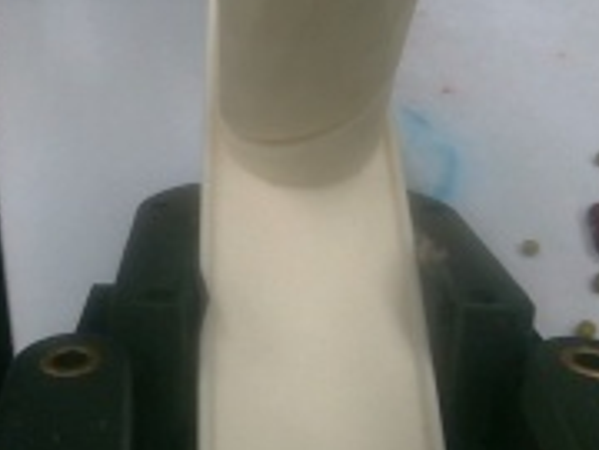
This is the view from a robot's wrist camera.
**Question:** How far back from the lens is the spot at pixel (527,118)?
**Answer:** ~8.8 inches

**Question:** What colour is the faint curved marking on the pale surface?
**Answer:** Blue

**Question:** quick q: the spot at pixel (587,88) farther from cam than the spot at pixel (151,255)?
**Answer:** yep

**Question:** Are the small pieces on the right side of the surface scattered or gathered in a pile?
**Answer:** They are scattered.

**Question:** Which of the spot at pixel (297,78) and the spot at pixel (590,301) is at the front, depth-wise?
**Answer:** the spot at pixel (297,78)

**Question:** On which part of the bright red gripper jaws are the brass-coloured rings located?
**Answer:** The jaws are dark, not red.

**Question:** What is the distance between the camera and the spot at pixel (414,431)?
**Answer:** ~3.1 inches

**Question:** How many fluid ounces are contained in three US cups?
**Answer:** Three US cups contain 24 US fluid ounces.

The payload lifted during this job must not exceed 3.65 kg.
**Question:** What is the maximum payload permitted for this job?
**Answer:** The maximum permitted payload is 3.65 kg.

